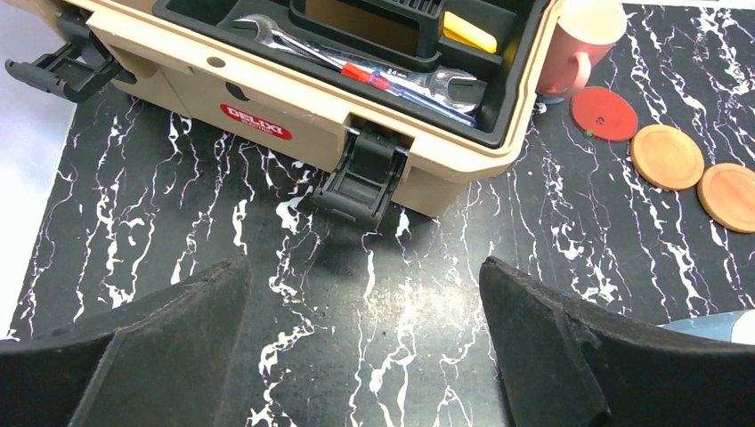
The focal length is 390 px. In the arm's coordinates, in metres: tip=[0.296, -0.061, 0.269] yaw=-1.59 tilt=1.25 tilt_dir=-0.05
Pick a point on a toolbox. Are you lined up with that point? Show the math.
Toolbox: pixel (208, 57)
Going straight down, the gripper lands at: (347, 326)
Offset right in the picture ≈ -0.109 m
Offset up in the picture ≈ 0.170 m
Picture right, in the arm's axes = (cos(yaw), sin(yaw)) = (cos(-1.59), sin(-1.59)) = (-0.019, -1.000)
Picture up, in the arm's axes = (-sin(yaw), cos(yaw)) = (1.000, -0.019)
Move = offset right * picture right + offset up * picture up = -0.109 * (-0.019, -1.000) + 0.170 * (1.000, -0.019) = (0.172, 0.106) m
Target = tip + move = (0.296, -0.061) + (0.172, 0.106) = (0.468, 0.045) m
Length of the move = sqrt(0.172^2 + 0.106^2) = 0.202 m
Lined up (within 0.02 m)? 0.202 >= 0.02, so no
